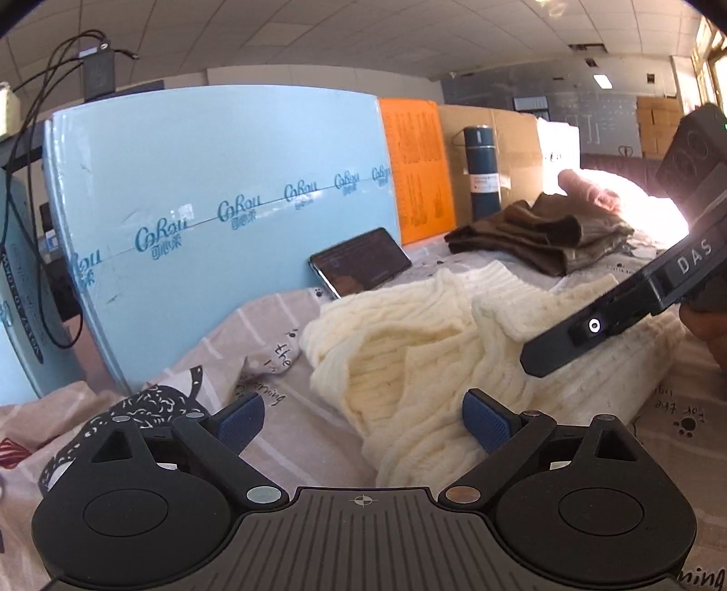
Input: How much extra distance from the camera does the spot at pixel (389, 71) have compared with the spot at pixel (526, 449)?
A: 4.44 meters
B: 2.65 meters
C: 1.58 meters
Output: A
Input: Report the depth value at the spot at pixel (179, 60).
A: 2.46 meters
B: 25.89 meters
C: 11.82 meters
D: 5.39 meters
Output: A
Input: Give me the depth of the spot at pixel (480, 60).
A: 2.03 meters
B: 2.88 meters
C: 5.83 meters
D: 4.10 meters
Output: D
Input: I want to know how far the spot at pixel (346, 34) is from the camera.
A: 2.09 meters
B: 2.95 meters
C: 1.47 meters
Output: B
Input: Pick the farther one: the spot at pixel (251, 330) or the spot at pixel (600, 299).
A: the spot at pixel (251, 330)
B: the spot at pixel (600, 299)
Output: A
